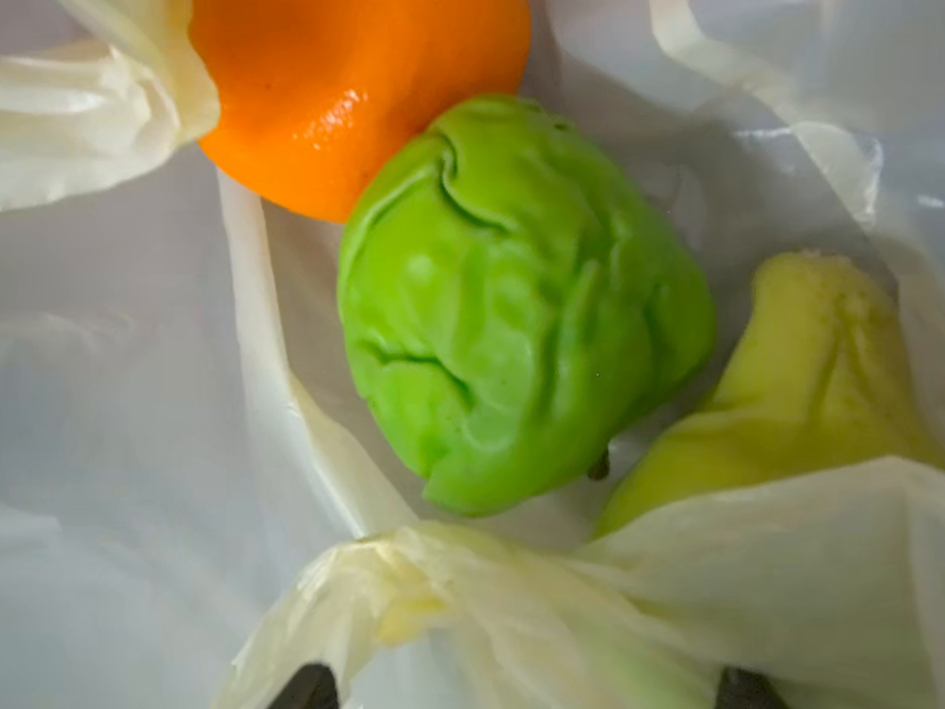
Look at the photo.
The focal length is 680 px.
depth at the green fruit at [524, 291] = 10.7 centimeters.
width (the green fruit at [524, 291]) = 5.9 centimeters.
